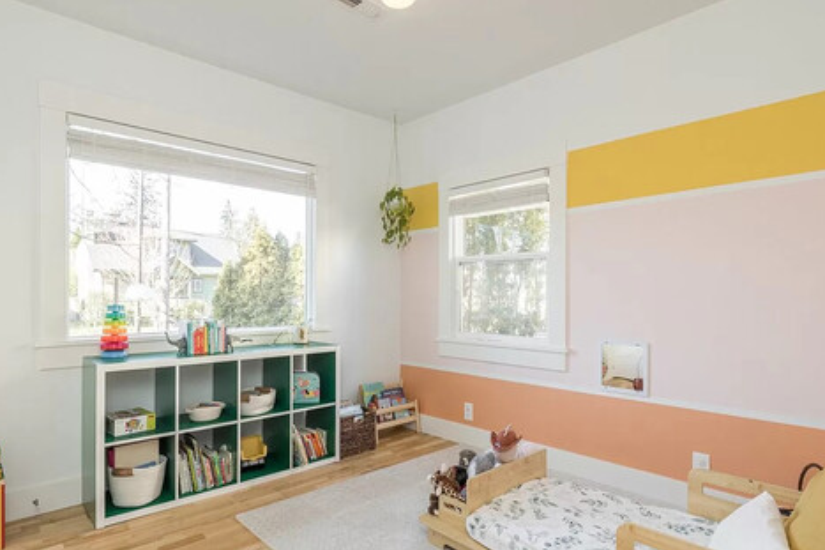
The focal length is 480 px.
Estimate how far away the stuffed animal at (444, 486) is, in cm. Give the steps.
Edges: (436, 469), (436, 514)
Real size ≈ 22.1 cm
Size in pixels = 514 - 469 = 45 px
Depth = focal length × real size / size in pixels = 480 × 22.1 / 45 = 235.7 cm
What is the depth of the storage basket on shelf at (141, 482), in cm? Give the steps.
Edges: (108, 479), (164, 479)
Real size ≈ 30.3 cm
Size in pixels = 164 - 108 = 56 px
Depth = focal length × real size / size in pixels = 480 × 30.3 / 56 = 259.7 cm
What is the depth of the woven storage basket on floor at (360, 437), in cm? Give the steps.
Edges: (373, 413), (341, 458)
Real size ≈ 41.5 cm
Size in pixels = √((373 - 341)² + (458 - 413)²) = 55 px
Depth = focal length × real size / size in pixels = 480 × 41.5 / 55 = 362.2 cm
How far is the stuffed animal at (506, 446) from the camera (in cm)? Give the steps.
Edges: (506, 426), (506, 462)
Real size ≈ 18.7 cm
Size in pixels = 462 - 426 = 36 px
Depth = focal length × real size / size in pixels = 480 × 18.7 / 36 = 249.3 cm
